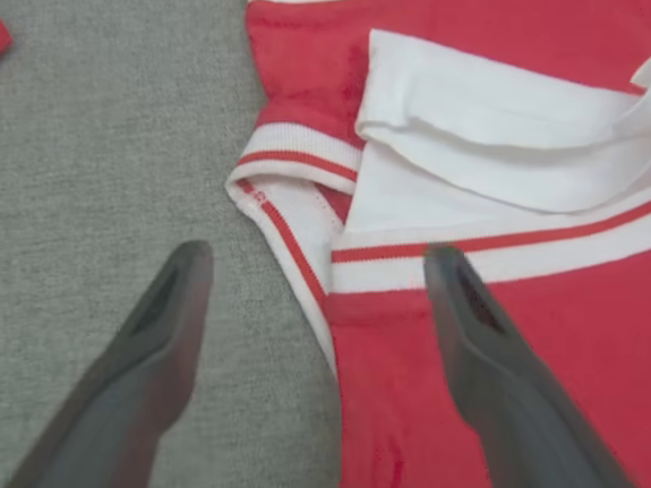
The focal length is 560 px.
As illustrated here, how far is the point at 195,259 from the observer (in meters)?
0.09

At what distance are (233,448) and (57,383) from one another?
53 millimetres

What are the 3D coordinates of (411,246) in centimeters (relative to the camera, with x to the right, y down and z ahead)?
(2.4, 0.1, 15.4)

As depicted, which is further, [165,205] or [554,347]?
[165,205]

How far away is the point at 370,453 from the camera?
13.4cm

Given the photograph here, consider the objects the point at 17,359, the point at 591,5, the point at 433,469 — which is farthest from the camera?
the point at 591,5

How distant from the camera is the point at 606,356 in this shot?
0.496ft

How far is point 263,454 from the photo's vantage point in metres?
0.15

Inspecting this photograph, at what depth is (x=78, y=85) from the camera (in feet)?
0.61

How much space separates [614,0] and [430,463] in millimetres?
180

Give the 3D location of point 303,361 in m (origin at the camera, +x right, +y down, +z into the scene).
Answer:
(-0.006, 0.034, 0.161)

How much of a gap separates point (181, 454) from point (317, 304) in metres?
0.06

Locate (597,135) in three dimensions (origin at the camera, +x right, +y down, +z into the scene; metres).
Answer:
(0.083, -0.033, 0.165)

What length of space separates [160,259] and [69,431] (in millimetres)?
105

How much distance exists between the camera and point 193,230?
17.0 cm

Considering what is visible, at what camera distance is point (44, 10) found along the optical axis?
19.9 centimetres

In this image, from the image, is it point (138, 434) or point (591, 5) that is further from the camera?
point (591, 5)

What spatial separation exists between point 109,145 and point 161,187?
2.4 centimetres

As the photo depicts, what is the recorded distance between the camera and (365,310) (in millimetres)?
153

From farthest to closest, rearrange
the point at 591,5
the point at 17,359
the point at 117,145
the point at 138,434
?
the point at 591,5
the point at 117,145
the point at 17,359
the point at 138,434

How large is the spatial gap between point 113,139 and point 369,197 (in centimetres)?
8.7

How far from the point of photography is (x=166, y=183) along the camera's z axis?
17.5 cm

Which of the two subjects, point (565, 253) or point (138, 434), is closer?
point (138, 434)
